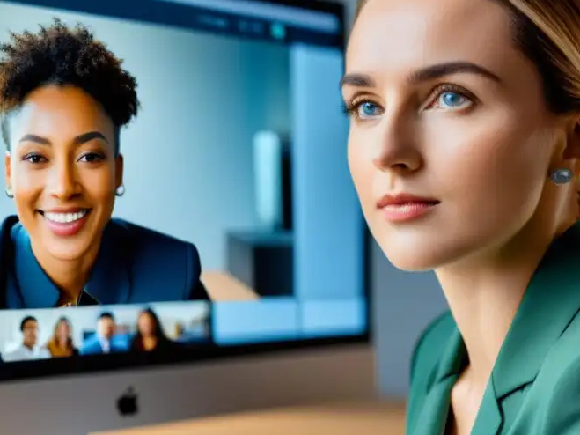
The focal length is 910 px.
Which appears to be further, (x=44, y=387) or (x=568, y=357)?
(x=44, y=387)

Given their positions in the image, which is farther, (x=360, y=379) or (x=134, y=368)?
(x=360, y=379)

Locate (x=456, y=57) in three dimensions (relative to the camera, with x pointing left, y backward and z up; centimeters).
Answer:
(-10, -56, 10)

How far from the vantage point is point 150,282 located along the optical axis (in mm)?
880

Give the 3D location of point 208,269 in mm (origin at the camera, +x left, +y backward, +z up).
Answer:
(83, -923, -53)

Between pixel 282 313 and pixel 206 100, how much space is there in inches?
9.8

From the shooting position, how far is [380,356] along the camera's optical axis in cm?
149

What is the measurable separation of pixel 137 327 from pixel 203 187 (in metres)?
0.16

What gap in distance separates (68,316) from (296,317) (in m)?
0.28

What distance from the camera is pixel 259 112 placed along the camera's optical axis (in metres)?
0.99

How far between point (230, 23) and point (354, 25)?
13.9 inches

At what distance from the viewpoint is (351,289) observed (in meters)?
1.08

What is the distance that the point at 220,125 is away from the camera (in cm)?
95

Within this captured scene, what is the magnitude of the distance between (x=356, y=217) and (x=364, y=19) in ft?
1.58

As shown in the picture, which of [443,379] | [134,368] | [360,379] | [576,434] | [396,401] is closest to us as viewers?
[576,434]

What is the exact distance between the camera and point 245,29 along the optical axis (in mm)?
979

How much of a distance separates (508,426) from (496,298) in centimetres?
10

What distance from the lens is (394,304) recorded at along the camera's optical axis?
1.47 meters

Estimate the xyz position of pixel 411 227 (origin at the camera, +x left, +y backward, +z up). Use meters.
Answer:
(-0.08, -0.57, -0.01)

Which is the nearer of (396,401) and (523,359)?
(523,359)

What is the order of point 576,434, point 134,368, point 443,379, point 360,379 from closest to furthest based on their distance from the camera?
point 576,434
point 443,379
point 134,368
point 360,379

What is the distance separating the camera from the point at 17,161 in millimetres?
799

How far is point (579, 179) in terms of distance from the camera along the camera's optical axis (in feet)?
2.08
